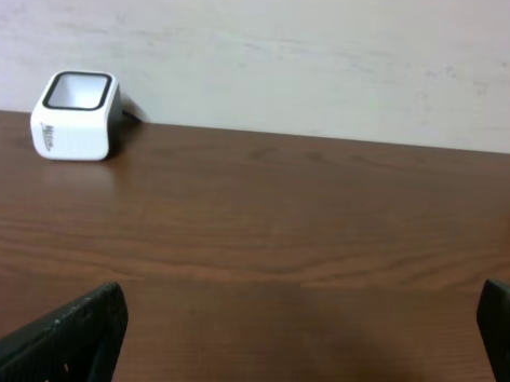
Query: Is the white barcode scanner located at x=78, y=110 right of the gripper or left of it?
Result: left
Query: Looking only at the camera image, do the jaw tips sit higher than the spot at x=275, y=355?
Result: yes
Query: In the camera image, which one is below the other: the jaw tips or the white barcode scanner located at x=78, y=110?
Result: the jaw tips
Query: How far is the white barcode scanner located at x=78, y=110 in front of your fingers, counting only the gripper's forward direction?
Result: 35.2 cm
